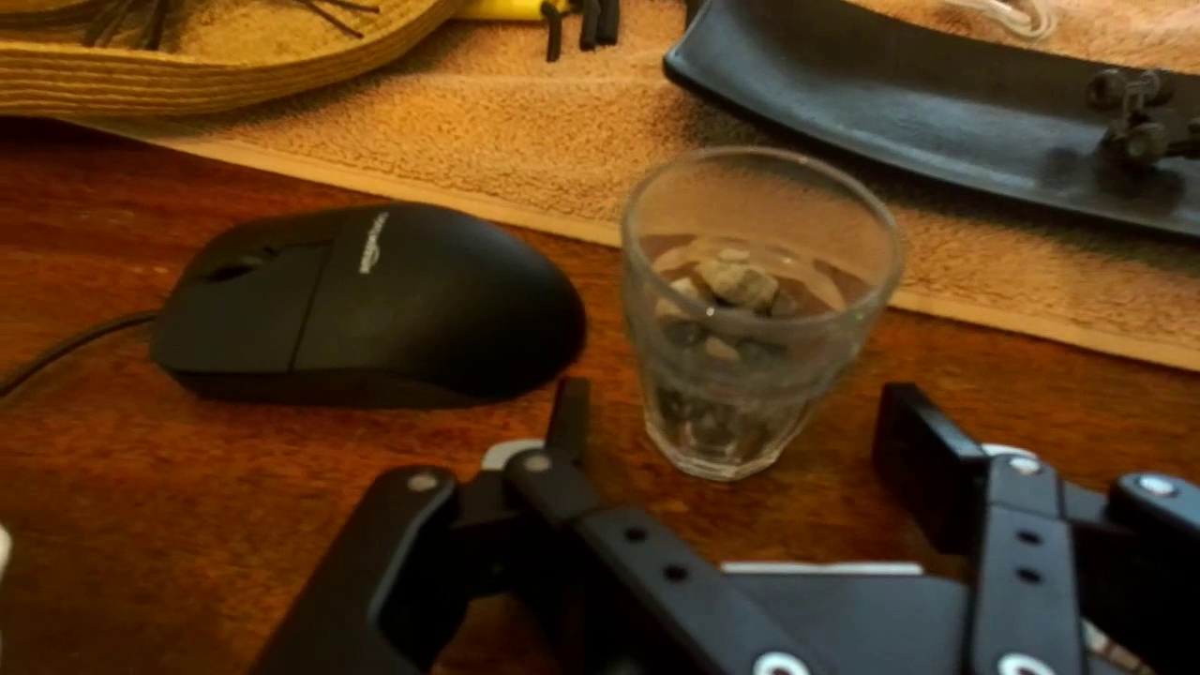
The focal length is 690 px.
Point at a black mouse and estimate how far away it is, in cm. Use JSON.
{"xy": [385, 306], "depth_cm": 15.9}
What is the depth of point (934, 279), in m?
0.204
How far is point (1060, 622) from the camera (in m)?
0.077
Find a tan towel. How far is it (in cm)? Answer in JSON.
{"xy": [510, 137], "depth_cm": 24.6}
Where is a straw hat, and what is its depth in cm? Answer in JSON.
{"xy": [260, 38], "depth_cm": 26.0}
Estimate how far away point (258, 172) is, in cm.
24.0
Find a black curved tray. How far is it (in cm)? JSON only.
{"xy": [960, 109], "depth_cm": 25.1}
